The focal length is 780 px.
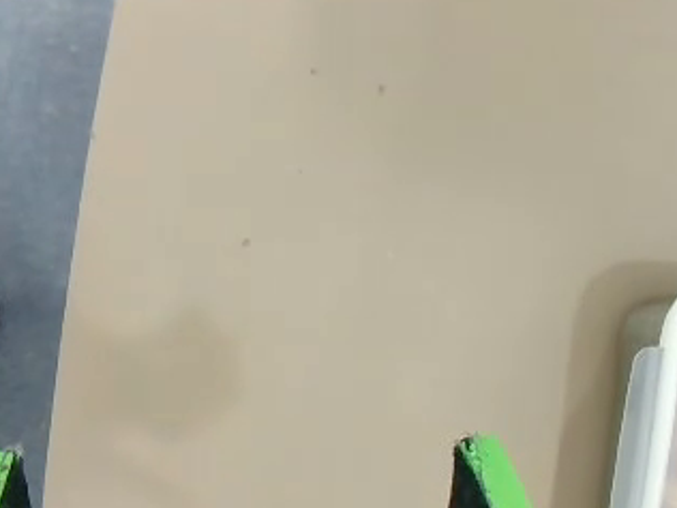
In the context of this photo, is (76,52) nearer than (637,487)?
No

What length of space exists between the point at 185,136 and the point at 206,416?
0.419ft

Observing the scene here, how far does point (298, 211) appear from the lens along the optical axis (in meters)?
0.352

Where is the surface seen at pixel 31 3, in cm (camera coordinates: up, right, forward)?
(43.1, -51.7, 120.6)

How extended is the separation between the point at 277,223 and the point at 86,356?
105 millimetres

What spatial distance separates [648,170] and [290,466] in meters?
0.232

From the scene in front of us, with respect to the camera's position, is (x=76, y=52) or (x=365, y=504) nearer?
(x=365, y=504)

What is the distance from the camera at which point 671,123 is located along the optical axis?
1.260ft

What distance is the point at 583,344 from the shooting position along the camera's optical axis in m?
0.370

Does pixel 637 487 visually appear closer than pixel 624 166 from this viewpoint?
Yes

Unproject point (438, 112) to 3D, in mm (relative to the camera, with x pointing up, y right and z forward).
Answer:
(67, 48, 364)

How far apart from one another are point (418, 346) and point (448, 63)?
136 millimetres

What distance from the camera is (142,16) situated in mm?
345

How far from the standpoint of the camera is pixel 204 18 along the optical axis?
34.9 cm

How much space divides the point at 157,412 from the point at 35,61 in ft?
3.412

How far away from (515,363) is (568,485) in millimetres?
70

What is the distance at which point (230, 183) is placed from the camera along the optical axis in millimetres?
348

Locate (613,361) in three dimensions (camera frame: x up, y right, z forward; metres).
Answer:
(-0.053, 0.139, 0.372)

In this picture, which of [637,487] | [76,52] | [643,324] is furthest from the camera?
[76,52]

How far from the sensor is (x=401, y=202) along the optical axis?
1.179 ft

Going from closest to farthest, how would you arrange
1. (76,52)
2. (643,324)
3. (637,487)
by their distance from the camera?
1. (637,487)
2. (643,324)
3. (76,52)

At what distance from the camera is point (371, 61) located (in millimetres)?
360

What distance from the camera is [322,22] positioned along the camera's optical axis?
0.358 metres
